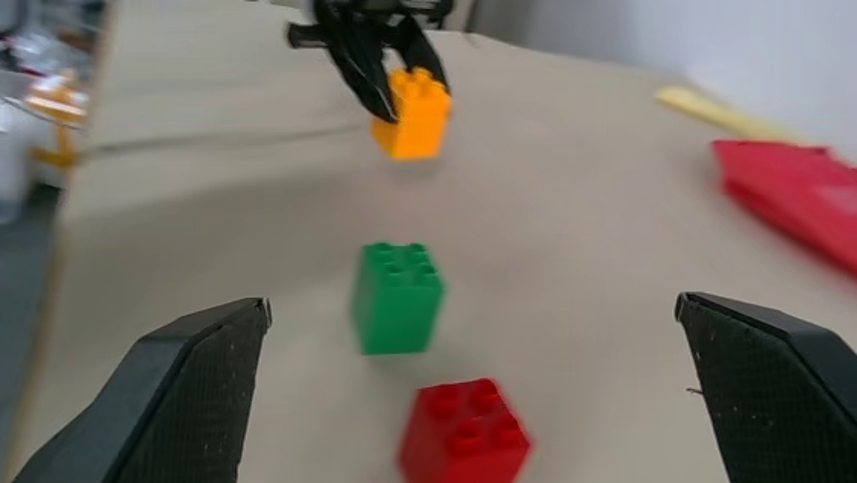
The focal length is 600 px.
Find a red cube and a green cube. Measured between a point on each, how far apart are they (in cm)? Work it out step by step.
Red cube: pixel (466, 445), depth ≈ 18.7 cm
Green cube: pixel (399, 290), depth ≈ 24.9 cm
Offset across the image ≈ 5.3 cm
Depth offset = 24.9 - 18.7 = 6.2 cm
Straight-line distance = √(offset across the image² + depth offset²) = √(5.3² + 6.2²) = 8.2 cm
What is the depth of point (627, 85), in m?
0.802
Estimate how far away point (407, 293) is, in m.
0.251
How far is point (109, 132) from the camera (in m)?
0.359
